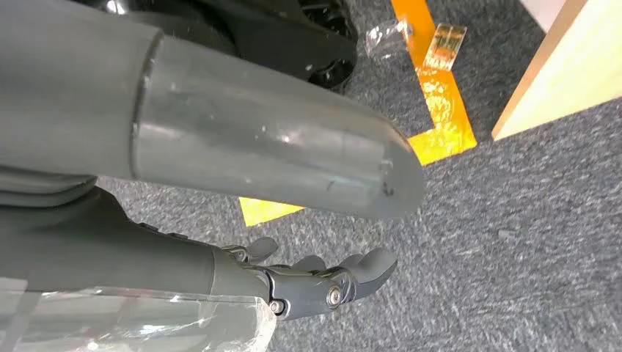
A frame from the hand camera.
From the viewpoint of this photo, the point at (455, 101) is 62.1 centimeters away.
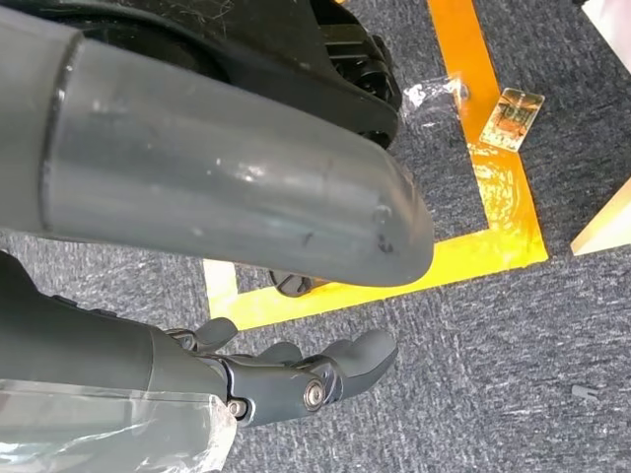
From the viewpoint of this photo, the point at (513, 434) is 57.2 centimeters away.
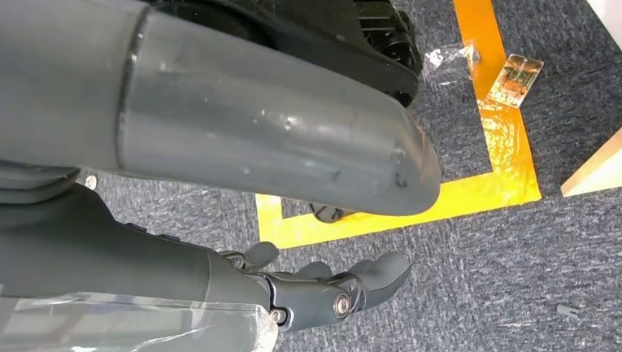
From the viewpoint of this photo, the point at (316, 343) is 69.3 centimeters away.
